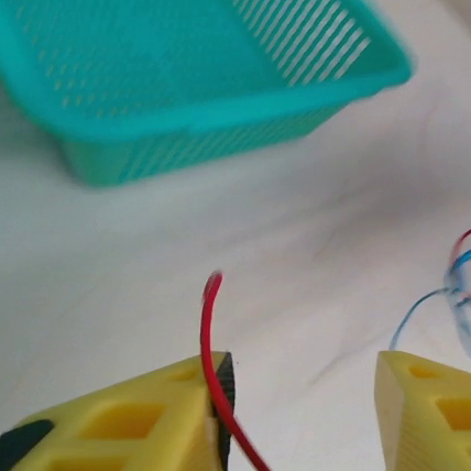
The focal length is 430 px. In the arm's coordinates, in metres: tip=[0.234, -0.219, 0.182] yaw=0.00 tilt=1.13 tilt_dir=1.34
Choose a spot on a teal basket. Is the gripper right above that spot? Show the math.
Teal basket: pixel (160, 58)
Going straight down, the gripper lands at: (164, 458)
Gap right in the image ≈ -0.055 m
Gap up in the image ≈ 0.286 m
Image right, in the arm's axes = (cos(yaw), sin(yaw)) = (cos(0.00), sin(0.00)) = (1.000, 0.000)
Image up, in the arm's axes = (-sin(yaw), cos(yaw)) = (0.000, 1.000)
Move = gap right × image right + gap up × image up = -0.055 × (1.000, 0.000) + 0.286 × (0.000, 1.000) = (-0.055, 0.286) m
New position = tip + move = (0.234, -0.219) + (-0.055, 0.286) = (0.179, 0.067) m
Length of the move = √((-0.055)² + 0.286²) = 0.291 m
Lined up (within 0.02 m)? 0.291 ≥ 0.02, so no
